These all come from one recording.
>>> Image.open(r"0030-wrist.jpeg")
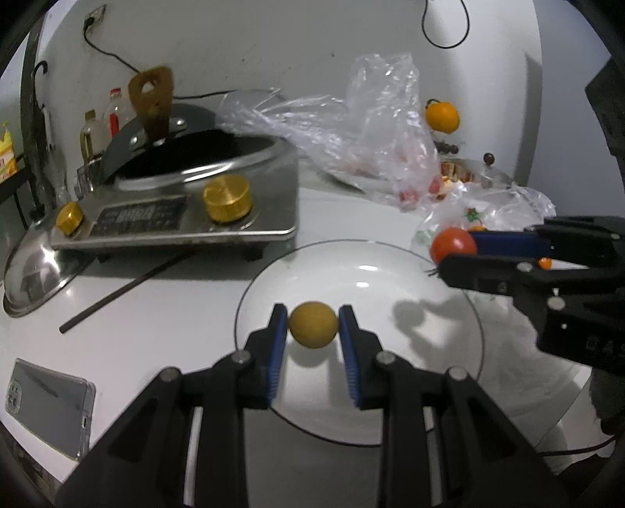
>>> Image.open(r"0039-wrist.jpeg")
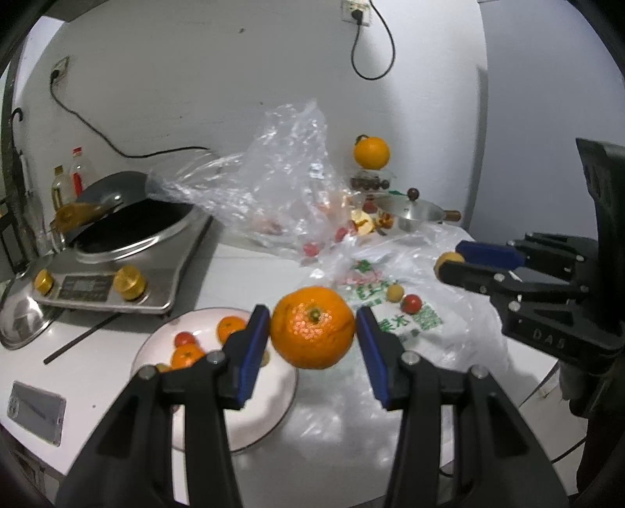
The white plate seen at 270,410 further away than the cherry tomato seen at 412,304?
no
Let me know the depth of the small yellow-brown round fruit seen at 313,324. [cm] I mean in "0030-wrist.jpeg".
11cm
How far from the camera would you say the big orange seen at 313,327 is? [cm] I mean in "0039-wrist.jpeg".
10cm
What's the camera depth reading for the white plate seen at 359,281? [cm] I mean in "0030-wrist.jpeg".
21cm
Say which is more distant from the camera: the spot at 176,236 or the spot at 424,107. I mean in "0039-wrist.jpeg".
the spot at 424,107
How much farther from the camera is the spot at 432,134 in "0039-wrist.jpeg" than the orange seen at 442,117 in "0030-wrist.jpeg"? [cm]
22cm
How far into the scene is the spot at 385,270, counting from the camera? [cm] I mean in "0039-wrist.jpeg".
35cm
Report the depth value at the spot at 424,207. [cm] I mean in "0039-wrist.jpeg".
51cm
